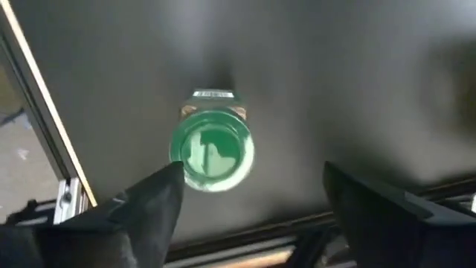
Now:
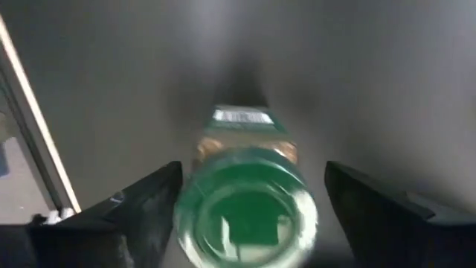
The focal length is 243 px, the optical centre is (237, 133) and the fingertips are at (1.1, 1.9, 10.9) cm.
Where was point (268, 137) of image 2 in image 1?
[228, 103]
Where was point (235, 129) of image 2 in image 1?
[206, 100]
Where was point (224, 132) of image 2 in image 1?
[198, 101]
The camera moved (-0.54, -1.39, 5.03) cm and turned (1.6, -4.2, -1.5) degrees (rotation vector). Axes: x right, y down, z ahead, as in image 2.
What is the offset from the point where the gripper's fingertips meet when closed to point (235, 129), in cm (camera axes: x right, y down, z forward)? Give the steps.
Same point in image 1: (206, 100)
Lens distortion: small
With the camera's turn undone = (206, 100) rotated by (-1.6, 4.2, 1.5) degrees = (225, 107)
Parallax in y = 107 - 129 = -22 px
Pixels from centre = 107 - 133 = -26 px
Depth = (focal length * move down - pixels from centre * move ahead) / parallax = (243 * (-1.39) - (-26) * 5.03) / (-22) = (-337.77 - (-130.78)) / (-22) = -206.99 / (-22) = 9.4 cm
Right of the camera = (x - centre x) * depth / focal length = (235 - 237) * 9.4 / 243 = -0.1 cm
Down from the camera = (y - centre y) * depth / focal length = (129 - 133) * 9.4 / 243 = -0.2 cm
Offset = (right, down, depth) - fingertips = (-0.1, -0.2, 9.4) - (1.1, 1.9, 10.9) = (-1.2, -2.1, -1.5) cm
Between the fingers? no
